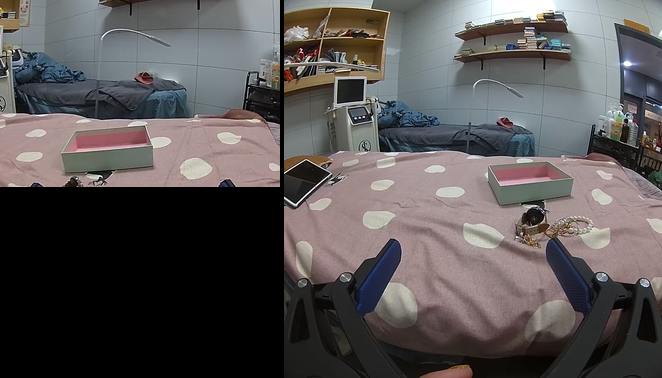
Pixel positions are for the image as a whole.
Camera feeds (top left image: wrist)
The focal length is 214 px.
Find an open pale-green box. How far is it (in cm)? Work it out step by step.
Location: (108, 153)
Edges: (61, 153), (152, 146)
Size in pixels = √((152 − 61)² + (153 − 146)²) = 91 px
True size ≈ 19.5 cm
Distance from the camera = focal length × true size / size in pixels = 214 × 19.5 / 91 = 45.9 cm
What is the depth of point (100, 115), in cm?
125.6
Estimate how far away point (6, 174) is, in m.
0.402
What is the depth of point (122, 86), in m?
1.292
